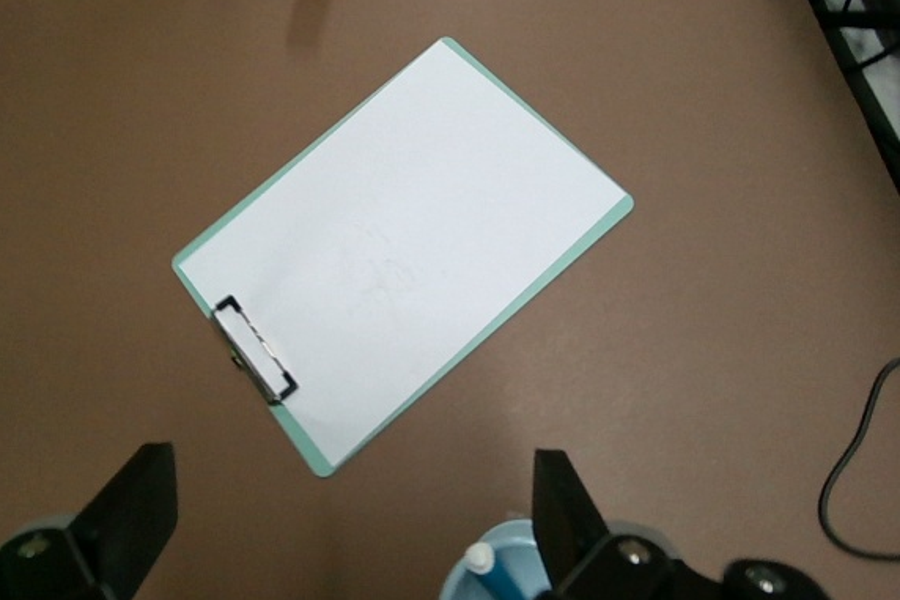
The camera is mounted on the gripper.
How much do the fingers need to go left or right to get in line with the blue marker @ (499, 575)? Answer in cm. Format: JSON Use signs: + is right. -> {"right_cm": 6.5}
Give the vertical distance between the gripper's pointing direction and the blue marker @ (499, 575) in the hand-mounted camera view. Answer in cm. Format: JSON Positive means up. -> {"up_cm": -13.7}
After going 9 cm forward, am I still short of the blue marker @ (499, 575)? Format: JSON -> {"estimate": true}
